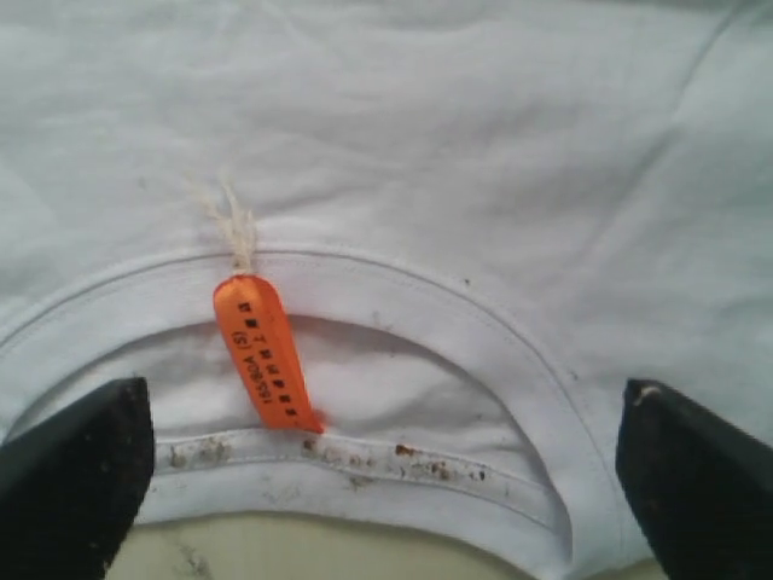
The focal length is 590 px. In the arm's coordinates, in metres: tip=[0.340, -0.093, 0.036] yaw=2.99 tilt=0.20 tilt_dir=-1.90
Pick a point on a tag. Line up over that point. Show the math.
Tag: at (254, 323)
Going straight down, the gripper lands at: (383, 348)
Gap right in the image ≈ -0.033 m
Gap up in the image ≈ 0.012 m
Image right, in the arm's axes = (cos(yaw), sin(yaw)) = (cos(2.99), sin(2.99)) = (-0.989, 0.151)
Image up, in the arm's axes = (-sin(yaw), cos(yaw)) = (-0.151, -0.989)
Move = gap right * image right + gap up * image up = -0.033 * (-0.989, 0.151) + 0.012 * (-0.151, -0.989) = (0.031, -0.017) m
Target = tip + move = (0.340, -0.093) + (0.031, -0.017) = (0.371, -0.110) m
Distance to move = sqrt(0.031^2 + (-0.017)^2) = 0.035 m
Lined up to begin with (within 0.02 m)? 0.035 >= 0.02, so no
